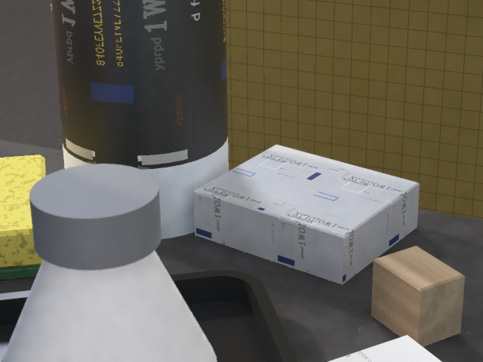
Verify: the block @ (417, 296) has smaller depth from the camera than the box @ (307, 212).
yep
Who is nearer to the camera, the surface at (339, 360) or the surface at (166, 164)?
the surface at (339, 360)
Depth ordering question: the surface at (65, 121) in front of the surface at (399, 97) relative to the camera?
yep
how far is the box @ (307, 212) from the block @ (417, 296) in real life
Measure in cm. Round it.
approx. 9 centimeters
